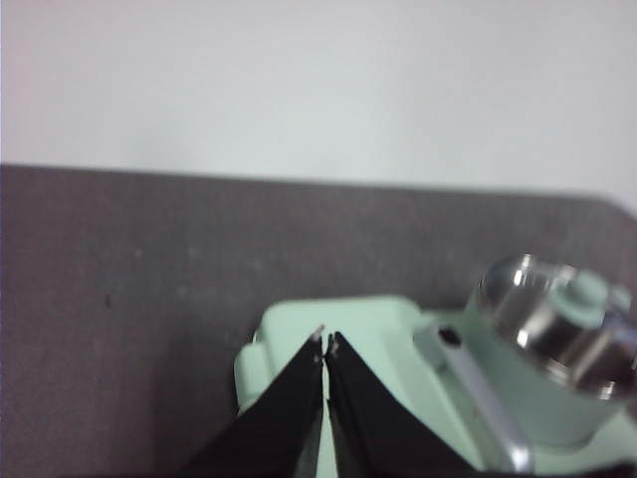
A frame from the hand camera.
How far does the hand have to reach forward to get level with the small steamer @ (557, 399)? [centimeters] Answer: Around 18.5 cm.
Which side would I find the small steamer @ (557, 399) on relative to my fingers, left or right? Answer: Right.
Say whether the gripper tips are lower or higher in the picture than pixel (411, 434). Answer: Higher.
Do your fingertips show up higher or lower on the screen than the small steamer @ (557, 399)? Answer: Higher.
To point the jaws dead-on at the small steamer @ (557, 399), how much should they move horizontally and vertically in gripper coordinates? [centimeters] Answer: Right 18.1 cm and down 17.2 cm.
